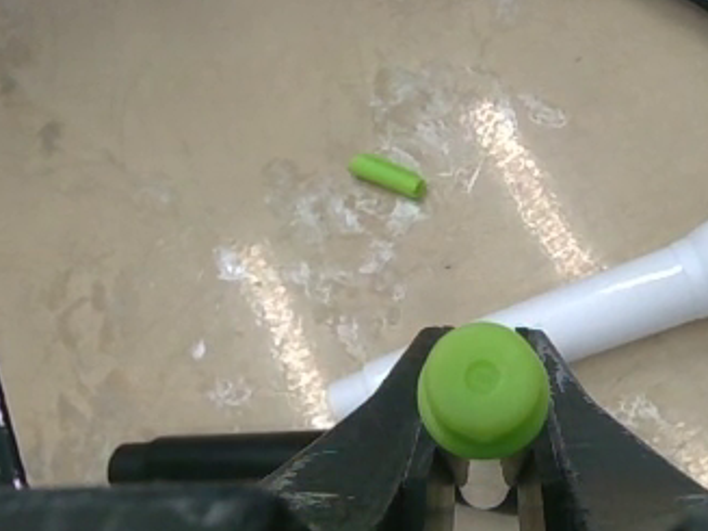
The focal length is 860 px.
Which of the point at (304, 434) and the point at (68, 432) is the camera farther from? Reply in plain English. Ranking the point at (304, 434) and the point at (68, 432) by depth, the farther comes out as the point at (68, 432).
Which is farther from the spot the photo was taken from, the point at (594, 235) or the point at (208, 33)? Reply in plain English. Seen from the camera, of the point at (594, 235) and the point at (208, 33) the further one is the point at (208, 33).
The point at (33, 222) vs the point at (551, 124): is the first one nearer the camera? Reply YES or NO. NO
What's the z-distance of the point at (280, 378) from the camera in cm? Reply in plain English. The distance between the lens and the point at (280, 378) is 44.0 centimetres.
